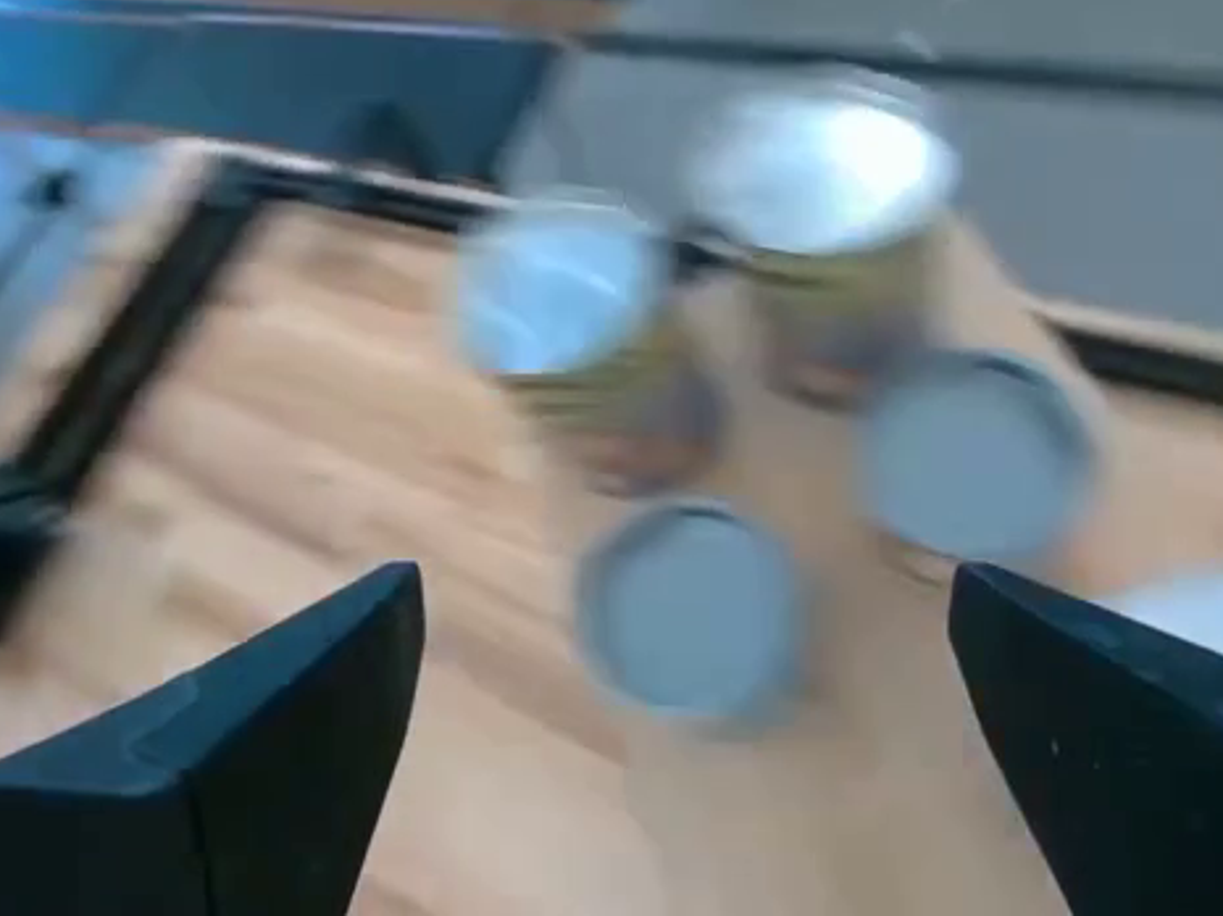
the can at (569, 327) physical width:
63 mm
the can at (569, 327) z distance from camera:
252 mm
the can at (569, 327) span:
113 mm
